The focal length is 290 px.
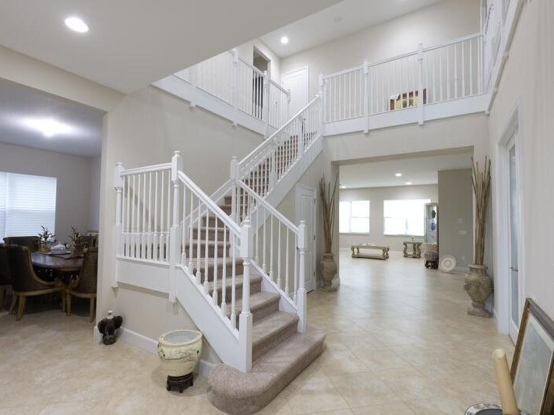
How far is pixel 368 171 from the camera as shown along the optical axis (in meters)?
9.30

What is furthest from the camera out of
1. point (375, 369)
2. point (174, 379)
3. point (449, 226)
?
point (449, 226)

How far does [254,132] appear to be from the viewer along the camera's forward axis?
563cm

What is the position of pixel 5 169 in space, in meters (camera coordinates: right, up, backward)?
(-5.65, 0.80, -5.84)

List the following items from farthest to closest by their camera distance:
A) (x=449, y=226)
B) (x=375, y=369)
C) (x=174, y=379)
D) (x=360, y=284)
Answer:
(x=449, y=226) > (x=360, y=284) > (x=375, y=369) > (x=174, y=379)

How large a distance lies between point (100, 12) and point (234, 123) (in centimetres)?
300

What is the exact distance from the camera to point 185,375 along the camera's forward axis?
229cm

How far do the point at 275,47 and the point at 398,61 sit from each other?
3.29 metres

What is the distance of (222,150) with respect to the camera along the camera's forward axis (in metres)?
4.82

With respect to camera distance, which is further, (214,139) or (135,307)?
(214,139)

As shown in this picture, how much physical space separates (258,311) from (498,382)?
199 centimetres

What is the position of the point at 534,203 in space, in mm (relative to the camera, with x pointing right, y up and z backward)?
(1922, 31, -2280)

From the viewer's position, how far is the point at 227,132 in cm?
493

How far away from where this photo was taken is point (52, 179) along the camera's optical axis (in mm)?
6696

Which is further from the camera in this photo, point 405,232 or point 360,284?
point 405,232

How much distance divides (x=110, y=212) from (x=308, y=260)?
138 inches

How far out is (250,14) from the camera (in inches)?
84.5

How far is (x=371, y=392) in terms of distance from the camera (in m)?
2.35

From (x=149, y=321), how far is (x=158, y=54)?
2608mm

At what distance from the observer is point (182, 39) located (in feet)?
8.03

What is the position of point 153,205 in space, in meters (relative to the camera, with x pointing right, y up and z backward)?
(-1.58, 0.03, -3.66)

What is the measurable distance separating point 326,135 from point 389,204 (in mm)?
7864

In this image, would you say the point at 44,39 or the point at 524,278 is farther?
the point at 524,278
